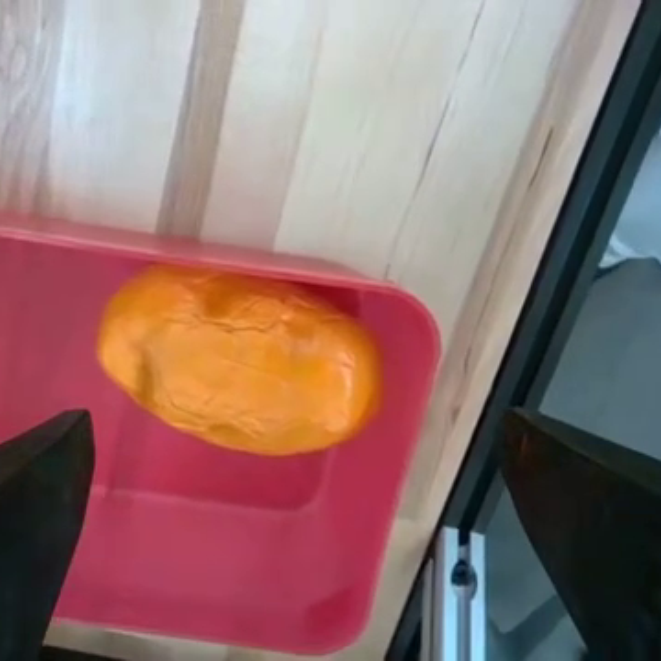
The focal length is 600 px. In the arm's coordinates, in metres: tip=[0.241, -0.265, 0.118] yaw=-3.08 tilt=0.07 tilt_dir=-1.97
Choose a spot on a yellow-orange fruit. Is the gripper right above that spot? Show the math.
Yellow-orange fruit: at (234, 355)
Spot straight below the gripper: (271, 338)
Gap right in the picture ≈ -0.010 m
Gap up in the picture ≈ -0.005 m
Picture right, in the arm's axes = (cos(yaw), sin(yaw)) = (cos(-3.08), sin(-3.08)) = (-0.998, -0.062)
Picture up, in the arm's axes = (-sin(yaw), cos(yaw)) = (0.062, -0.998)
Move = gap right × picture right + gap up × picture up = -0.010 × (-0.998, -0.062) + (-0.005) × (0.062, -0.998) = (0.010, 0.006) m
Goal = tip + move = (0.241, -0.265) + (0.010, 0.006) = (0.251, -0.259) m
Distance to move = √(0.010² + 0.006²) = 0.012 m
Lined up (within 0.02 m)? 0.012 < 0.02, so yes
